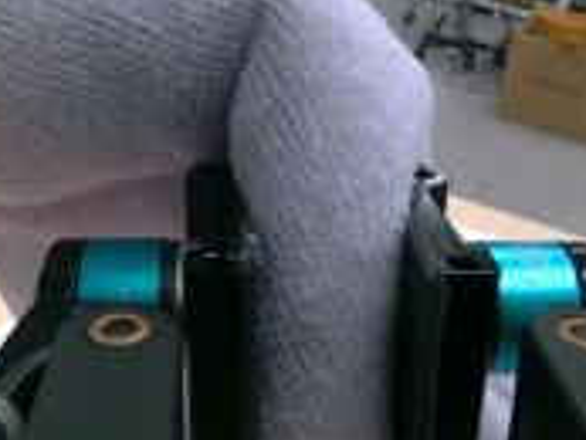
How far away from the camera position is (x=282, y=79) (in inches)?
3.26

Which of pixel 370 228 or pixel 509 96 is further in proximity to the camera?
pixel 509 96

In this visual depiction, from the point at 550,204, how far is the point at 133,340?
94.47 inches

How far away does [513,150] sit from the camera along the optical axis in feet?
8.937

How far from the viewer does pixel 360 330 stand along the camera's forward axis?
0.275ft

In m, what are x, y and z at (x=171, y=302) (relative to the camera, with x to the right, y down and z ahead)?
(-0.013, 0.009, 0.078)

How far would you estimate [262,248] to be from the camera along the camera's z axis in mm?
83

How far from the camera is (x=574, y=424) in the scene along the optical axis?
0.208 ft

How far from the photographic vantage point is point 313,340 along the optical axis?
83mm

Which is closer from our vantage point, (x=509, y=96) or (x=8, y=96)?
(x=8, y=96)

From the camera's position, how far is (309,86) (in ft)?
0.272

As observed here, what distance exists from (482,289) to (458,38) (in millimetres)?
4004

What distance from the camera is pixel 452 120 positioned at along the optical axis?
2.939m

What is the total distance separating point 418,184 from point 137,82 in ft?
0.119

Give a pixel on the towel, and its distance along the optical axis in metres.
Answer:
(110, 79), 0.085 metres

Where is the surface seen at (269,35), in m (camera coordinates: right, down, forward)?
(-0.003, -0.021, 0.083)

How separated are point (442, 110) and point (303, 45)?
3051 mm
